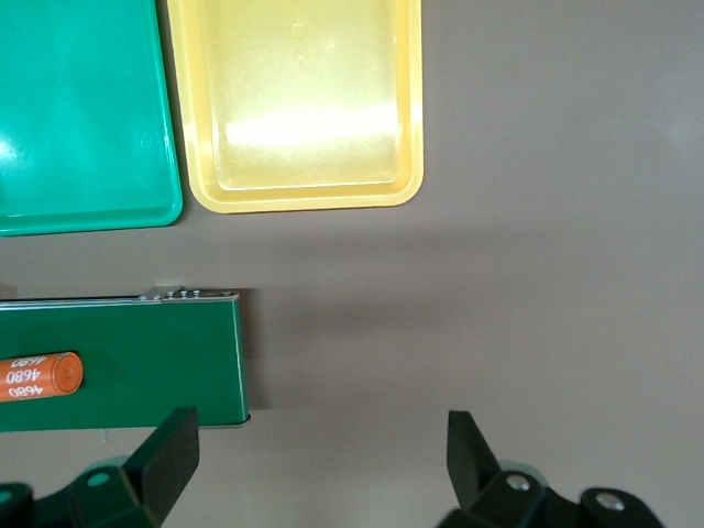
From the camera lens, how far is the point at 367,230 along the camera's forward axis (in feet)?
1.71

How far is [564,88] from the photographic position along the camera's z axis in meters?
0.49

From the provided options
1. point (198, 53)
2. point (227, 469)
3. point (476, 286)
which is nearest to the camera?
point (198, 53)

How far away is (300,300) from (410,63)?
0.998 feet

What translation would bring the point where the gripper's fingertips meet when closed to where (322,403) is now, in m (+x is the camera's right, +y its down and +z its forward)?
(-0.032, 0.123, 0.402)

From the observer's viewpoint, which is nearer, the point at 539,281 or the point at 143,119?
the point at 143,119

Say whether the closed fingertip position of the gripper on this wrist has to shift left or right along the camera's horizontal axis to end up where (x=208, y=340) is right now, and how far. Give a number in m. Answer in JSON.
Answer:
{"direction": "left", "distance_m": 0.154}

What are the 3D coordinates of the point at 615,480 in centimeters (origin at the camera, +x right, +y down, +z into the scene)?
(36.9, 30.4, 59.7)

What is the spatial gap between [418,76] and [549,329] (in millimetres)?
353

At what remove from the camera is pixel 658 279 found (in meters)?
0.54

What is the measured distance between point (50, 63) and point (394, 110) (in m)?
0.39

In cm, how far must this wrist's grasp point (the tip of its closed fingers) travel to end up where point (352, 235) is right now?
37.0

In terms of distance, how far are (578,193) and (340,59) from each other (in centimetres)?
32.4

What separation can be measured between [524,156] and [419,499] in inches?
19.06

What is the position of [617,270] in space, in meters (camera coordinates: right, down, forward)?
(0.333, 0.005, 0.535)

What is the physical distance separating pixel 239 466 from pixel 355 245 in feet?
1.14

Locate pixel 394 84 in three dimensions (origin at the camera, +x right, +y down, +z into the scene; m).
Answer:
(0.045, -0.208, 0.485)

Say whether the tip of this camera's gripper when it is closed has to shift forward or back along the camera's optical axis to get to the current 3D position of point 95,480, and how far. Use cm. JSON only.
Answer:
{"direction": "back", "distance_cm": 5.9}

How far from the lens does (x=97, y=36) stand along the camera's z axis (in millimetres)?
470

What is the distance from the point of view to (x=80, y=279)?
0.53m

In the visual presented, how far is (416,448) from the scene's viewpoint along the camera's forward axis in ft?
1.91

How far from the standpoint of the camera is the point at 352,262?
52.8cm

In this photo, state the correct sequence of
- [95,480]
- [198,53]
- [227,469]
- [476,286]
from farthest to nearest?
[227,469], [476,286], [198,53], [95,480]

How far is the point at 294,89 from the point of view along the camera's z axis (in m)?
0.48

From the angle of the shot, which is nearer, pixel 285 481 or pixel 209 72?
pixel 209 72

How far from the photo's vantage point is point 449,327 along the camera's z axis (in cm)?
54.7

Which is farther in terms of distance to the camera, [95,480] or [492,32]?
[492,32]
